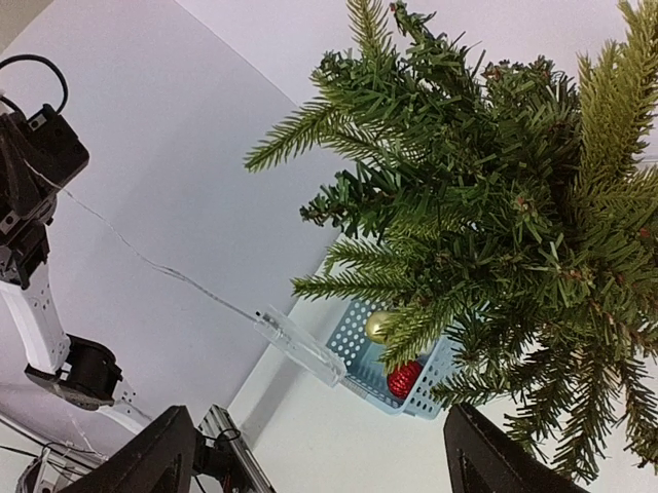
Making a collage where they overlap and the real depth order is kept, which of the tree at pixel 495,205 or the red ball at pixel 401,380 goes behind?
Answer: the red ball
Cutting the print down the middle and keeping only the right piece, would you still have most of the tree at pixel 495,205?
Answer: yes
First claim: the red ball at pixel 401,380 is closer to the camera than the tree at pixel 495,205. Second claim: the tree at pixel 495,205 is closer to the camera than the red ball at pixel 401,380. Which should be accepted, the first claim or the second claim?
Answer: the second claim
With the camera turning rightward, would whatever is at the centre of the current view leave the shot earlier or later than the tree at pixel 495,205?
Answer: earlier
